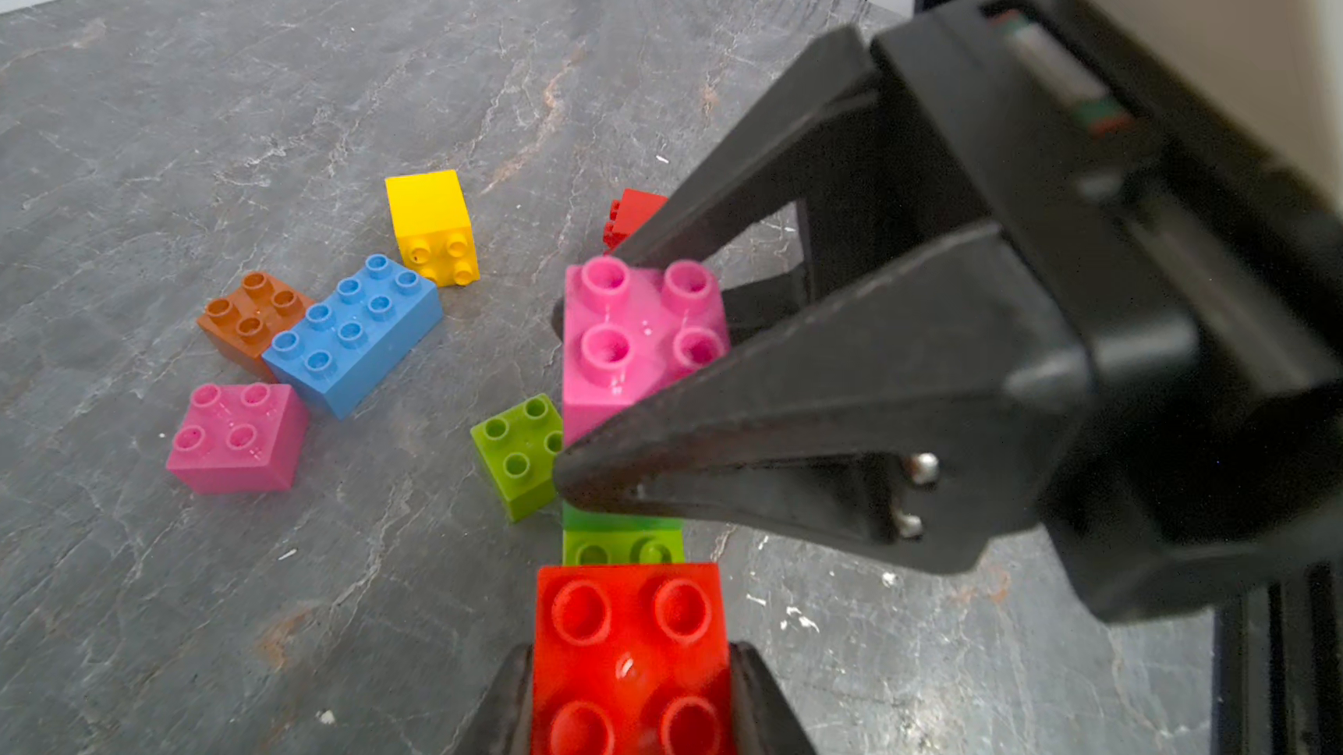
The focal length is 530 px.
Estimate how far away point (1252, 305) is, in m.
0.056
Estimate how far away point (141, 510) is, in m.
0.184
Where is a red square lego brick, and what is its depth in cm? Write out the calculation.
Position in the image: (629, 630)
Edge pixels: (533, 687), (729, 675)
Span in the image = √((729 − 533)² + (687 − 675)²) = 196 px
True span ≈ 3.1 cm
Distance from the camera = focal length × true span ÷ span in the image = 530 × 3.1 ÷ 196 = 8.4 cm
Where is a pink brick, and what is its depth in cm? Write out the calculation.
Position in the image: (239, 438)
Edge pixels: (235, 385), (239, 492)
Span in the image = √((239 − 235)² + (492 − 385)²) = 107 px
True span ≈ 3.6 cm
Distance from the camera = focal length × true span ÷ span in the image = 530 × 3.6 ÷ 107 = 17.8 cm
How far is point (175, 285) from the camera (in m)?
0.237
